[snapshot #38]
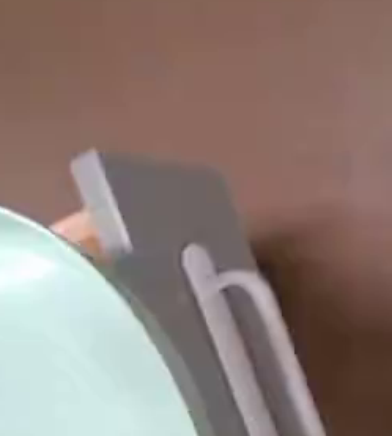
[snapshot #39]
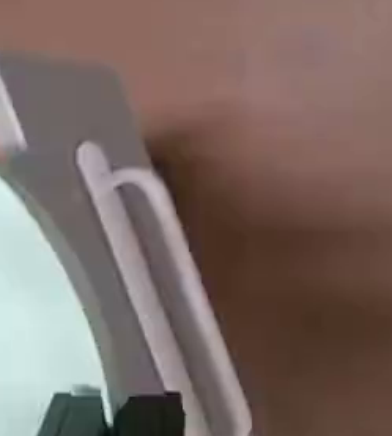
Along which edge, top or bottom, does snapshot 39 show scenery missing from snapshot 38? bottom
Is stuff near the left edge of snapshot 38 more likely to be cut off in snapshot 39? yes
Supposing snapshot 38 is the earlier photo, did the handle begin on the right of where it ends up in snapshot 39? yes
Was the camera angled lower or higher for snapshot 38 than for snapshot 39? higher
